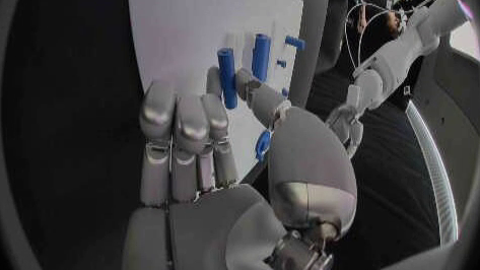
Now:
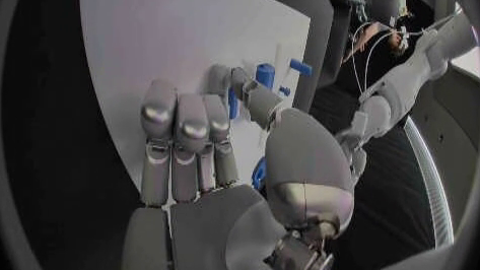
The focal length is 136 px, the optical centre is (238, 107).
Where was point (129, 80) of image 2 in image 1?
[159, 40]
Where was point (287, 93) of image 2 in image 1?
[284, 65]
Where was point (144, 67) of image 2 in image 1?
[171, 30]
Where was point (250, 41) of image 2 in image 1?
[250, 17]
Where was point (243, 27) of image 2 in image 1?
[244, 6]
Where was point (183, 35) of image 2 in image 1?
[199, 8]
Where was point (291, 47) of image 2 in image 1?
[287, 25]
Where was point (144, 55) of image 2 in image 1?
[171, 21]
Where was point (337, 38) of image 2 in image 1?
[334, 23]
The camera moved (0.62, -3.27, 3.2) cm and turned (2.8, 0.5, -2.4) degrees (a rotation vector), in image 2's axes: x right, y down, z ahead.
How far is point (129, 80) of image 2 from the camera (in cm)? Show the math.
Match in image 1: (159, 40)
Lens distortion: too large to triangulate
Depth by eye ≈ 7.9 cm
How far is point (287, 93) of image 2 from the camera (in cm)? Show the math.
Match in image 1: (284, 65)
Lens distortion: too large to triangulate
Depth by eye ≈ 24.9 cm
